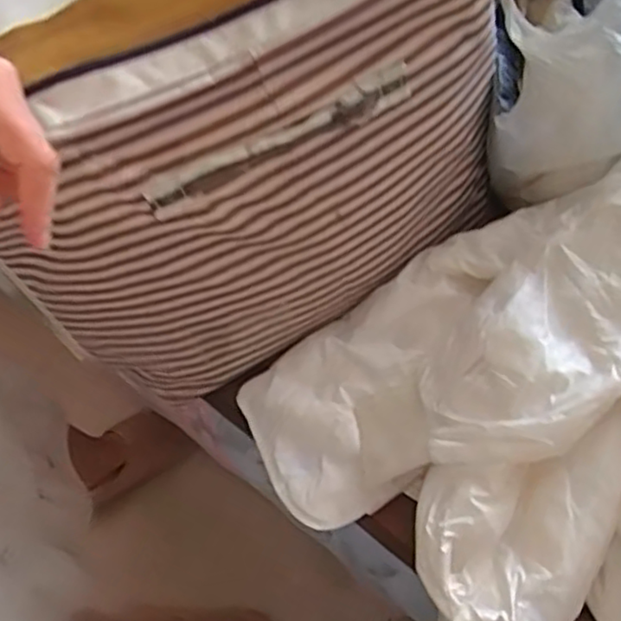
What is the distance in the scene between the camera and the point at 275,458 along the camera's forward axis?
594 millimetres

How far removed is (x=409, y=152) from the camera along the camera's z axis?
52.5 cm

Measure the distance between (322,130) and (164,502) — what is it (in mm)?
1214

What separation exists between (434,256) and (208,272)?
0.671ft

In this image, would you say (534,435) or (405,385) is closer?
(534,435)

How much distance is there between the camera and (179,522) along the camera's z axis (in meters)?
1.486

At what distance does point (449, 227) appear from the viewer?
25.33 inches

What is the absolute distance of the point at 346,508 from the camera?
55.7 cm

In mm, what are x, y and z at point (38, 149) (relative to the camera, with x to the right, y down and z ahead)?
(-116, -70, 314)

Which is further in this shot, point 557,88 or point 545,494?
point 557,88

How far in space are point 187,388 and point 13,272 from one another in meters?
0.187

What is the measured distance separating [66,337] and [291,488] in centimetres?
23.3

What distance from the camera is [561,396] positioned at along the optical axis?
1.526 feet

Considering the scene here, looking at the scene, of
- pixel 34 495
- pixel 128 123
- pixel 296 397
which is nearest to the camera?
pixel 128 123

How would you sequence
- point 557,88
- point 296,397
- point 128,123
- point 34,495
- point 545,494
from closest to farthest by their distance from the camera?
1. point 128,123
2. point 545,494
3. point 557,88
4. point 296,397
5. point 34,495

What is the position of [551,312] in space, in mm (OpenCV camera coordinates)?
(193, 2, 496)

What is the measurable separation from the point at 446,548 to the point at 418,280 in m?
0.238

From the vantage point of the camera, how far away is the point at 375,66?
1.513 feet

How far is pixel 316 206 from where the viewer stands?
20.32 inches

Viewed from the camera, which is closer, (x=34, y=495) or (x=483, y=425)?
(x=483, y=425)

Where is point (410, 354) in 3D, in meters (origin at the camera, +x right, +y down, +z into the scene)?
(0.094, 0.040, 0.589)

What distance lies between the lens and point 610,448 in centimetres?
47.3

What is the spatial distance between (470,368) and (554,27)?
1.099 ft
